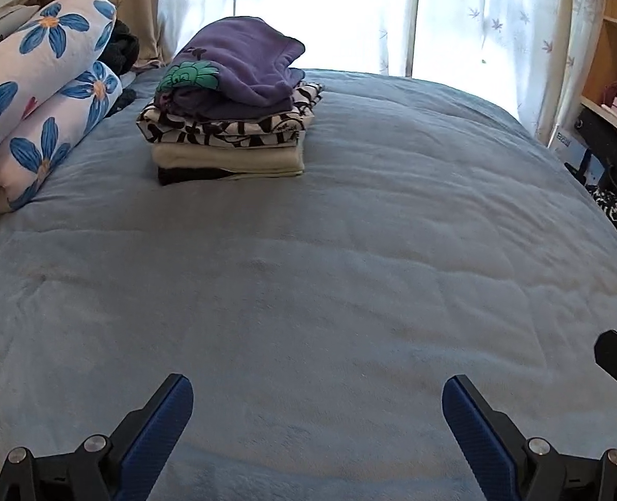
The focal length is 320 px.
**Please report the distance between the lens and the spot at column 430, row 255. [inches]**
The estimated depth of the spot at column 430, row 255 from the camera is 17.0 in.

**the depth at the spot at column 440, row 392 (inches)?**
From the viewpoint of this photo, the spot at column 440, row 392 is 10.8 in away.

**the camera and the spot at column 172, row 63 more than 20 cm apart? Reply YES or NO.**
YES

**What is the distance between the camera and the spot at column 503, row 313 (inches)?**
The spot at column 503, row 313 lies at roughly 14.2 in from the camera.

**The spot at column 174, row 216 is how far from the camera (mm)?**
The depth of the spot at column 174, row 216 is 461 mm.

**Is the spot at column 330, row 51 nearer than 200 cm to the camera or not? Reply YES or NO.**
YES

